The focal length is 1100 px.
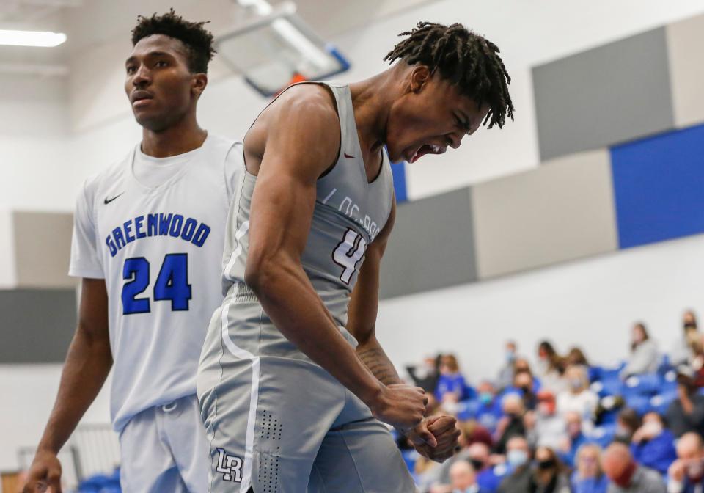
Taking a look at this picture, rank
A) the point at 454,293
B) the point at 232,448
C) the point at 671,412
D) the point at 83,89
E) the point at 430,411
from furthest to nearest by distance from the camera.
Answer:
1. the point at 83,89
2. the point at 454,293
3. the point at 430,411
4. the point at 671,412
5. the point at 232,448

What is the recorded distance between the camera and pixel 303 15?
16703 mm

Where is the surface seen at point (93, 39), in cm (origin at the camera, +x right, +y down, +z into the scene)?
(-451, -360, 1914)

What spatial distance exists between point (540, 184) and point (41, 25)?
9432 millimetres

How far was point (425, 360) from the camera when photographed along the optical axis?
14.4 m

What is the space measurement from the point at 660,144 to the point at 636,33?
140 centimetres

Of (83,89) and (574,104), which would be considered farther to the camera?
(83,89)

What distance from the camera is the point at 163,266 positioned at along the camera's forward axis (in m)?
3.32

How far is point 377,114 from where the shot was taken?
269 centimetres

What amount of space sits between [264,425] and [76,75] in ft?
60.2

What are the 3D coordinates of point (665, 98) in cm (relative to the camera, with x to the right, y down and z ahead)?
(371, -175, 1300)

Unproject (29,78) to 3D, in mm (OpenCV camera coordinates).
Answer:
(-5819, -3038, 19812)

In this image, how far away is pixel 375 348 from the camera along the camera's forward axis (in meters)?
3.10

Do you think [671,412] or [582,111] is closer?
[671,412]

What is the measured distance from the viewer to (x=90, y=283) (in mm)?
3588

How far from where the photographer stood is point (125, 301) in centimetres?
337

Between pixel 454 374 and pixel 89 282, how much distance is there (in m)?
10.4

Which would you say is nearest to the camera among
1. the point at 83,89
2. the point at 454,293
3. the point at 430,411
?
the point at 430,411

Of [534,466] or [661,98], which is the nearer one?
[534,466]

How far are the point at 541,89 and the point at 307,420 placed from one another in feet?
39.8

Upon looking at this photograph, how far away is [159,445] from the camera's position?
328 cm

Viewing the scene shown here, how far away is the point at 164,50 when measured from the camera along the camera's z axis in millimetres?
3525

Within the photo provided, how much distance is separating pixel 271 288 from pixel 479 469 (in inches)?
335
